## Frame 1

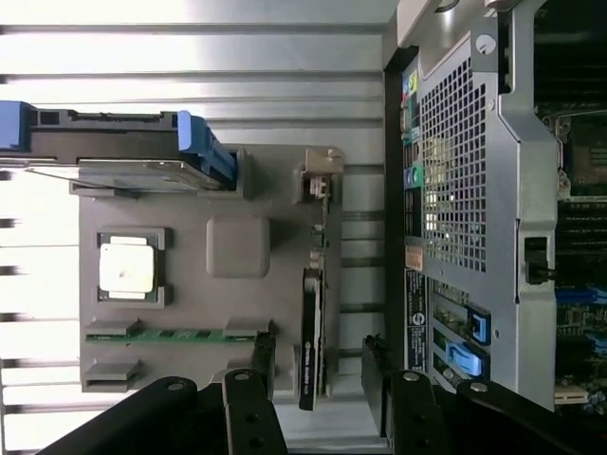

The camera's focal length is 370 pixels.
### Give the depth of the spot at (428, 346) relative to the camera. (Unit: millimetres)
306mm.

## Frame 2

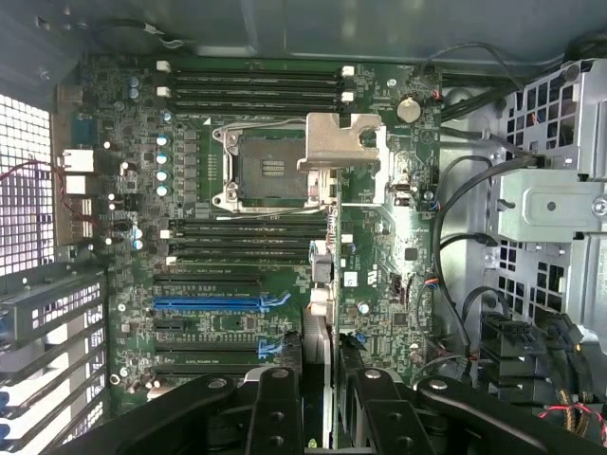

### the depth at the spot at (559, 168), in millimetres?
262mm.

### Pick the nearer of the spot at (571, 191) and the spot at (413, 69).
The spot at (571, 191).

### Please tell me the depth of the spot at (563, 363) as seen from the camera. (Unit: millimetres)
253mm.

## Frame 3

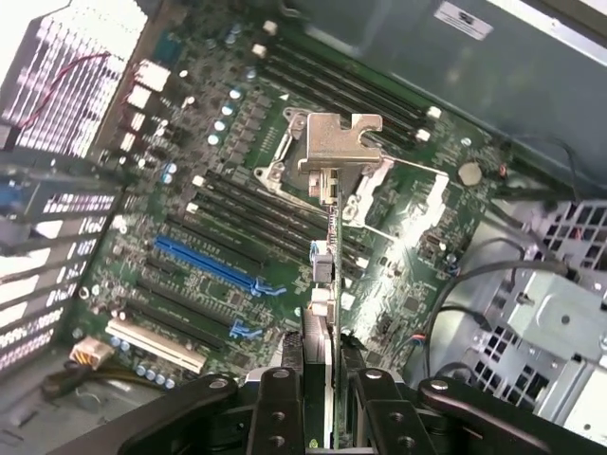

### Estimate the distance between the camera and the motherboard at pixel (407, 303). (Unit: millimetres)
324mm.

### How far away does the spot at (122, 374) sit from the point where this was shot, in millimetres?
317mm.

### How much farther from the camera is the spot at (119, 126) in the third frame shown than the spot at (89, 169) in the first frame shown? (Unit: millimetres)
117mm.

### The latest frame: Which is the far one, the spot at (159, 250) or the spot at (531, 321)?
The spot at (159, 250).

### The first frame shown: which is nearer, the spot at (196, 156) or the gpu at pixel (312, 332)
The spot at (196, 156).

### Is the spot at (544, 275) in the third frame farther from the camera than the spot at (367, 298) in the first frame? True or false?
False.

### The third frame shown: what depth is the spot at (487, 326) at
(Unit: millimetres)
343mm.

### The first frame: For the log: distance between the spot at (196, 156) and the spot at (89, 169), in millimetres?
51mm.

